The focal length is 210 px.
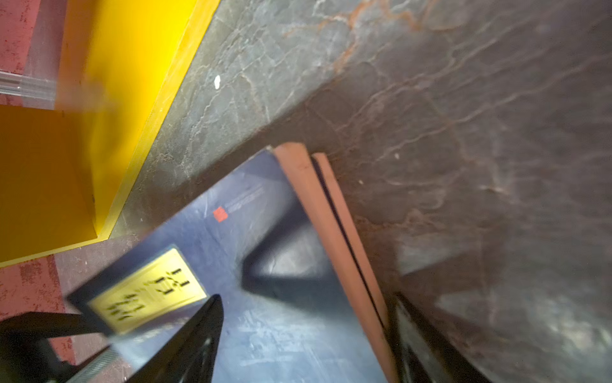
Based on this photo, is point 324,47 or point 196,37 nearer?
point 324,47

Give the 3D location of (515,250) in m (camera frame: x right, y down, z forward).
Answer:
(0.072, 0.020, 0.072)

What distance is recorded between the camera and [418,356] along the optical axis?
0.236ft

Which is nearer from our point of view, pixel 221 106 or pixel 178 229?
pixel 178 229

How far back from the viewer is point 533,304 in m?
0.072

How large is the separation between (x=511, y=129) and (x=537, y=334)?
6.4 centimetres

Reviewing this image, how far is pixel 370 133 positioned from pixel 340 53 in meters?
0.036

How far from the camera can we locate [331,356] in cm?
8.8

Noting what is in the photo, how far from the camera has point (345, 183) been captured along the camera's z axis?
0.102 metres

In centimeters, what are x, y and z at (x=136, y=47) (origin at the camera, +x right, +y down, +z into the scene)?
(-13.1, -10.3, 17.0)

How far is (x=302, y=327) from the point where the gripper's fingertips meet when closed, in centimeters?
0.7

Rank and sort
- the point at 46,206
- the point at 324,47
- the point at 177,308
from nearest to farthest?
the point at 324,47
the point at 177,308
the point at 46,206

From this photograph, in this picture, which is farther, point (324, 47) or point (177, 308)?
point (177, 308)

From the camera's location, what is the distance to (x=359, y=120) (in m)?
0.095

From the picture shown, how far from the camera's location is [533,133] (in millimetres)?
67

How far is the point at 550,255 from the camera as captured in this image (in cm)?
6.8

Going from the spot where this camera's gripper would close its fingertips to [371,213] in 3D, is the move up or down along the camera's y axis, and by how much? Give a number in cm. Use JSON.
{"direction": "up", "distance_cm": 3.9}

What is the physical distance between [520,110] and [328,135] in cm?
6.7

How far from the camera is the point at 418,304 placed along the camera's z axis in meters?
0.091

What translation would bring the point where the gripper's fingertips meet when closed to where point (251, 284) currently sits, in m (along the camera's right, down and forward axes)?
(-0.022, -0.009, 0.003)

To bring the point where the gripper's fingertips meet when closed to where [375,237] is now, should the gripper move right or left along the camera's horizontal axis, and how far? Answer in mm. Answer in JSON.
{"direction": "right", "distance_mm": 35}

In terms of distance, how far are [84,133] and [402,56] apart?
347 millimetres

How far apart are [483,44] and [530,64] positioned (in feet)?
0.048

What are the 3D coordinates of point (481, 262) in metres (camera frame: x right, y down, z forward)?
(0.065, 0.026, 0.078)

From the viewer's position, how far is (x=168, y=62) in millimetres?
148

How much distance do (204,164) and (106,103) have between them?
0.480ft

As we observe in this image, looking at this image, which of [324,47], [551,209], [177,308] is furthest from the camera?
[177,308]
